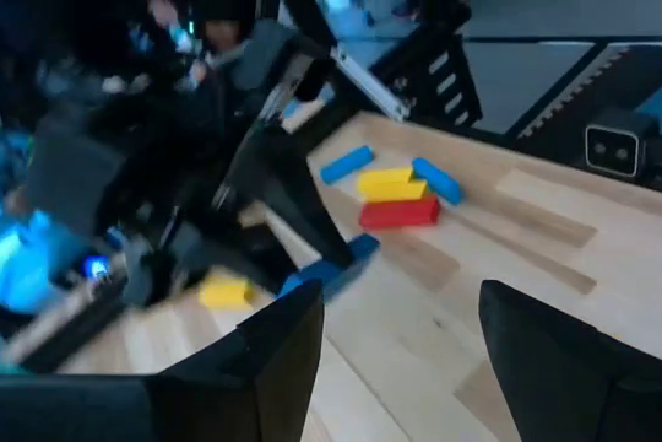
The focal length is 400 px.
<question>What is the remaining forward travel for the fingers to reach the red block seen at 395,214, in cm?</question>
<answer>30.8 cm</answer>
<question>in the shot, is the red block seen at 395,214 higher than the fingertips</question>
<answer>Yes</answer>
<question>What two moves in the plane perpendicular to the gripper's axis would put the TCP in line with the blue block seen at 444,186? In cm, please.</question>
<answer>7.0 cm to the right / 4.6 cm down</answer>
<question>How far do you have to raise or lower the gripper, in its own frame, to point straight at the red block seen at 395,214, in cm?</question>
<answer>7.9 cm down</answer>
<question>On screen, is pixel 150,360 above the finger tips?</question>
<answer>No</answer>
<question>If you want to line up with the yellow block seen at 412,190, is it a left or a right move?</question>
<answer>Right</answer>
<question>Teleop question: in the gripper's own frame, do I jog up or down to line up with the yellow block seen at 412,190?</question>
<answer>Down</answer>
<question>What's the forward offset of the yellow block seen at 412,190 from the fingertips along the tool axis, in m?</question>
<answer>0.326 m</answer>
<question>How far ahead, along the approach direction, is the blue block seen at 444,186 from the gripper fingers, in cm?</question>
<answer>29.9 cm</answer>
